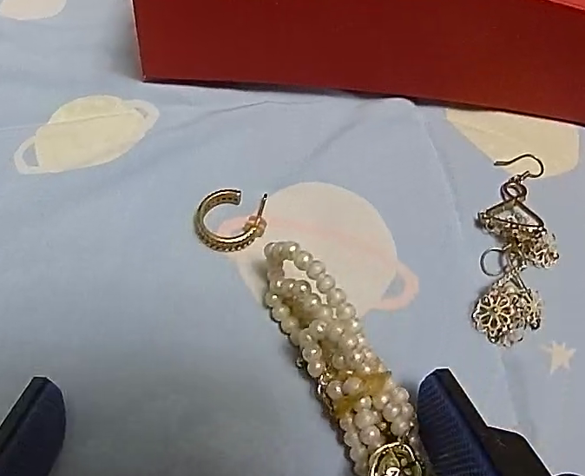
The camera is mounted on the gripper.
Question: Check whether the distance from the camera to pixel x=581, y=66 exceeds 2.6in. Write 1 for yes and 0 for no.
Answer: 1

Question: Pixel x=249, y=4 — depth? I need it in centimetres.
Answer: About 14.2cm

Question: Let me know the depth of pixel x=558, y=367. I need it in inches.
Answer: About 5.2in

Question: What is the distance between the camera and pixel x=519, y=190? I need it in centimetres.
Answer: About 16.3cm

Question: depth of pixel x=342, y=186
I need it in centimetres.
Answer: About 15.5cm

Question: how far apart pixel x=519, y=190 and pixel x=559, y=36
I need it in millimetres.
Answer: About 52mm

